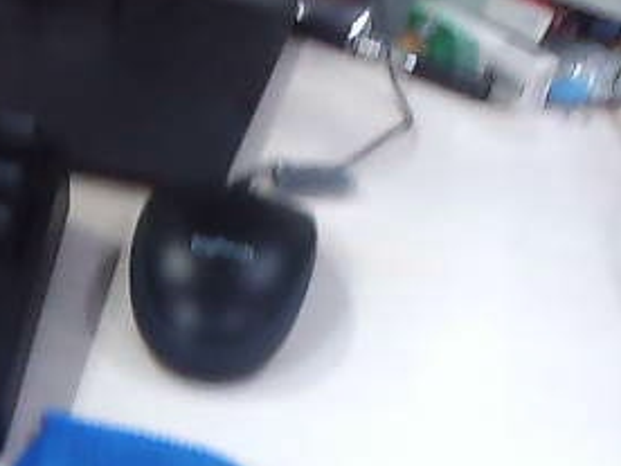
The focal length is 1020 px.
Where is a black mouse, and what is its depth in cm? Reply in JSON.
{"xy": [221, 264], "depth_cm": 32.1}
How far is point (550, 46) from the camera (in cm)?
60.9
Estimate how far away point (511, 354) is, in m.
0.370
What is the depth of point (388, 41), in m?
0.574
